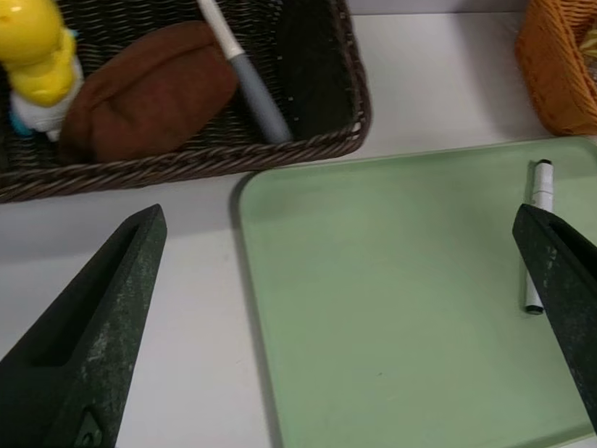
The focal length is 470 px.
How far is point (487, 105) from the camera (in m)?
0.487
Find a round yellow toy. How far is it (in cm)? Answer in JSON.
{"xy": [11, 14], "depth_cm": 26.6}
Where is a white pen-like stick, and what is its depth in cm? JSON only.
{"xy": [542, 191], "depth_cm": 44.4}
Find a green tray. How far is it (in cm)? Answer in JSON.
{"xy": [426, 393], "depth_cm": 37.4}
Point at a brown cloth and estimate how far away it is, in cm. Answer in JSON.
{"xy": [152, 96], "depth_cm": 32.2}
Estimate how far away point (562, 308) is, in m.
0.101
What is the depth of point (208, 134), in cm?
40.0
